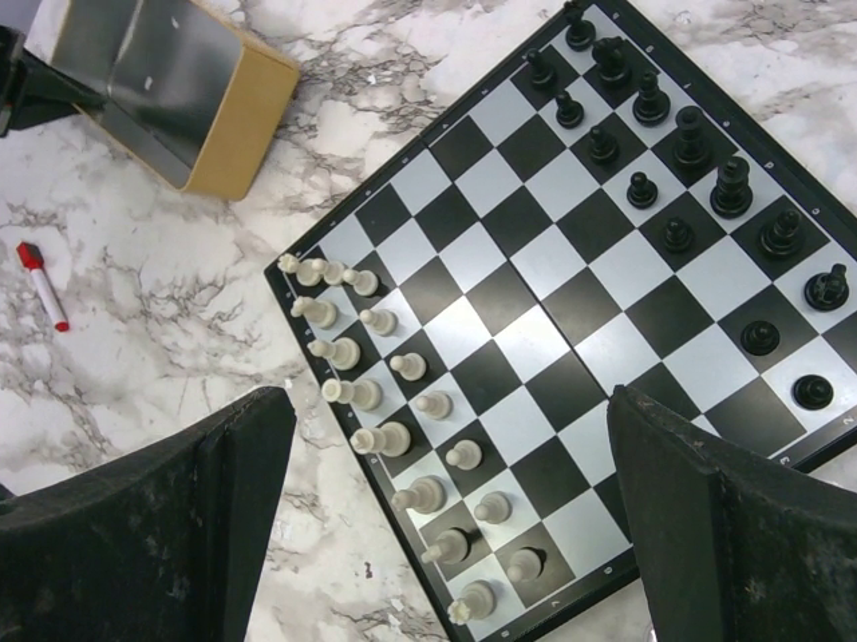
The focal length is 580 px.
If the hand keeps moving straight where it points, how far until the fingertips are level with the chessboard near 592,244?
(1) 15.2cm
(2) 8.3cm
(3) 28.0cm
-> 1
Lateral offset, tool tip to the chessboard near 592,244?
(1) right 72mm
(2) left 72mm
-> 1
